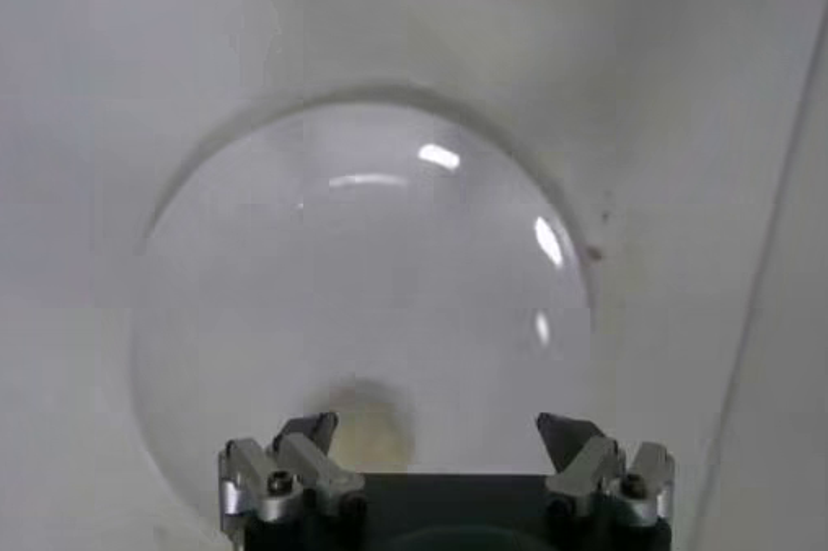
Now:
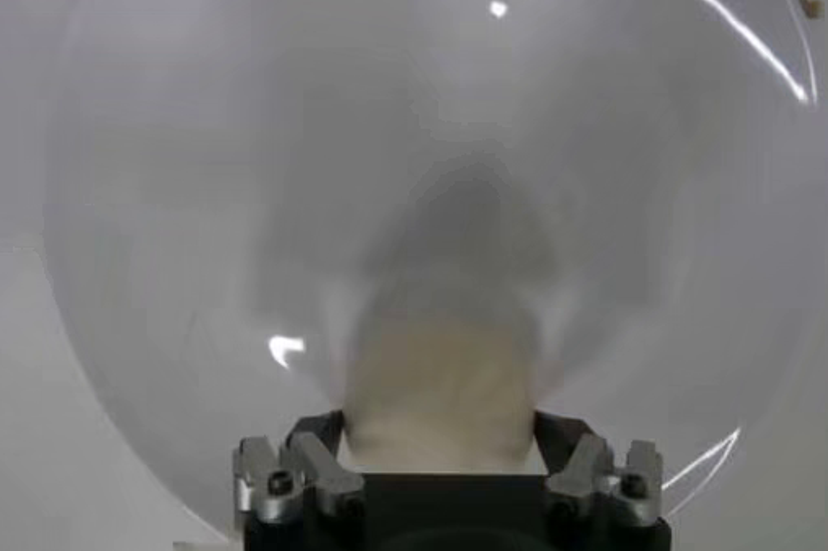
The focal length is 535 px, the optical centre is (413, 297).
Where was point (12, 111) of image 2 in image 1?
[108, 220]
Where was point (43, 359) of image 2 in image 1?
[93, 384]
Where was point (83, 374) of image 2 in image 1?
[122, 398]
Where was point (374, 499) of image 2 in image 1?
on the gripper
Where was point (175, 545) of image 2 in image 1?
[160, 522]
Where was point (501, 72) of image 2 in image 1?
[425, 249]
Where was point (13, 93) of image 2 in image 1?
[112, 209]
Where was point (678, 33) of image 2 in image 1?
[530, 245]
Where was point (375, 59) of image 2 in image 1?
[351, 230]
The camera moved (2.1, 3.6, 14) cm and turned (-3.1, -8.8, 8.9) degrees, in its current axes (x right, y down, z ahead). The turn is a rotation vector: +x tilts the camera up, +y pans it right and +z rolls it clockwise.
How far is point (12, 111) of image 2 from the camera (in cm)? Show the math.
Match in image 1: (108, 220)
Lens distortion: small
Without the rotation = (108, 220) rotated by (3.1, 8.8, -8.9) degrees = (197, 236)
Parallax in x = 197 − 12 = 185 px
Pixels from centre = 197 − 413 = -216 px
Depth = (focal length × move right − pixels from centre × move ahead) / parallax = (535 × 2.1 − (-216) × 14) / 185 = (1123.5 − (-3024)) / 185 = 4147.5 / 185 = 22.4 cm
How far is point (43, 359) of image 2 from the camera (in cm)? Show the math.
Match in image 1: (93, 384)
Lens distortion: small
Without the rotation = (93, 384) rotated by (3.1, 8.8, -8.9) degrees = (211, 388)
Parallax in x = 211 − 43 = 168 px
Pixels from centre = 211 − 413 = -202 px
Depth = (focal length × move right − pixels from centre × move ahead) / parallax = (535 × 2.1 − (-202) × 14) / 168 = (1123.5 − (-2828)) / 168 = 3951.5 / 168 = 23.5 cm
